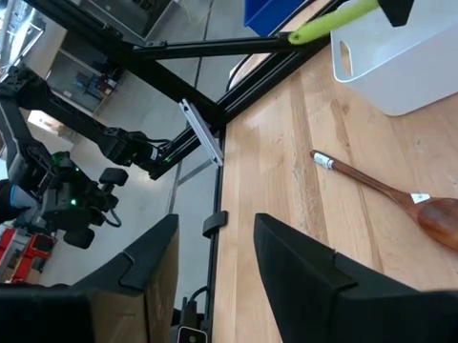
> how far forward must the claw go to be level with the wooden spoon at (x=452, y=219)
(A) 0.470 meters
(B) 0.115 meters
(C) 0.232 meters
(B)
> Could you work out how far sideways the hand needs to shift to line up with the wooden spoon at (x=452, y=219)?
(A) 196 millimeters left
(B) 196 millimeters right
(B)
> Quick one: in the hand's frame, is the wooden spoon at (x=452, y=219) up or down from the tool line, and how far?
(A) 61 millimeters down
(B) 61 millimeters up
(A)
